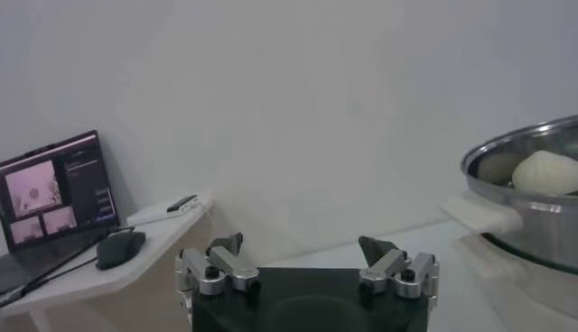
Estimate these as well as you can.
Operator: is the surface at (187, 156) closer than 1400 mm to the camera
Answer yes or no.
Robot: Yes
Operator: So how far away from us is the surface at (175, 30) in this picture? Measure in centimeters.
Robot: 69.0 cm
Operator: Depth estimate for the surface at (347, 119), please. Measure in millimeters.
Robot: 679 mm
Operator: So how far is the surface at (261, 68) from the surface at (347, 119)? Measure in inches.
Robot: 9.0 in
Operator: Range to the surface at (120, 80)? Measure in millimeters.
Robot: 735 mm
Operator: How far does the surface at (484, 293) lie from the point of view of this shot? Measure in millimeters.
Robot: 455 mm
